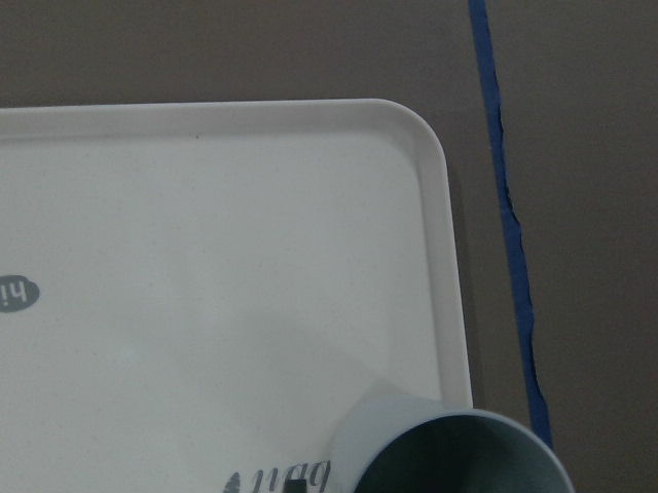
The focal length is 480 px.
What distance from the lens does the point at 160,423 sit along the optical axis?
21.3cm

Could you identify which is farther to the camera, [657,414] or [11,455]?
[657,414]

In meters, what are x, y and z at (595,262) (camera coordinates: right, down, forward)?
(0.140, 0.007, 0.251)

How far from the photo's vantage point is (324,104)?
0.232 metres

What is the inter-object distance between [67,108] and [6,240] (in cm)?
6.5

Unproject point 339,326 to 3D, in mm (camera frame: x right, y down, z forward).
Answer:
(5, 37, 228)

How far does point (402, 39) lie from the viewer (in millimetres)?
250

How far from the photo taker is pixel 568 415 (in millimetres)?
240

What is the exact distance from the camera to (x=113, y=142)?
0.222m

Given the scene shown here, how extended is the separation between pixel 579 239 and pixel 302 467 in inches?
7.12

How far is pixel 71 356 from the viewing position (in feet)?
0.691

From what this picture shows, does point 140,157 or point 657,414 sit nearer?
point 140,157

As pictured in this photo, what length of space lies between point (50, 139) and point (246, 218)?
0.095 metres

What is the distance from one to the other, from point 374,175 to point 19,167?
0.540 feet

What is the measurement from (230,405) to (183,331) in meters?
0.040

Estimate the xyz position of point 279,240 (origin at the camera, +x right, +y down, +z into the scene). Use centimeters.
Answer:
(-2.4, -0.4, 22.9)

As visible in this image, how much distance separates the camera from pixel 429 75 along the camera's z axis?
0.249 meters

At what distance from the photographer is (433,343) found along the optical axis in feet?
0.765

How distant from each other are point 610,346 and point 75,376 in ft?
0.852

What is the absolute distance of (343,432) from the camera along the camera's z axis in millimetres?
222

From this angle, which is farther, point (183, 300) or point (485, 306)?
point (485, 306)
